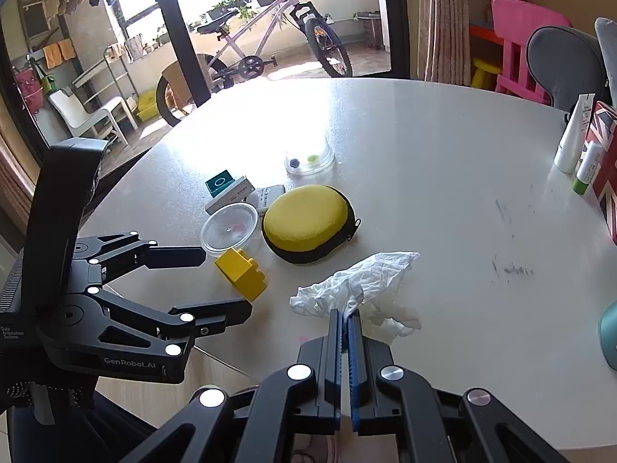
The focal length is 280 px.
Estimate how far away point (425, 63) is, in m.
1.15
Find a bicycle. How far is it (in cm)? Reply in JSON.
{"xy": [324, 44], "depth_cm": 132.2}
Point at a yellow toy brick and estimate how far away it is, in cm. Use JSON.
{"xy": [234, 263], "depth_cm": 20.3}
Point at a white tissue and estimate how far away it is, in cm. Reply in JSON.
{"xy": [367, 286], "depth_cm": 12.9}
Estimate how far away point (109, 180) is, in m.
1.22
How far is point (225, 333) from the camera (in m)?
0.20
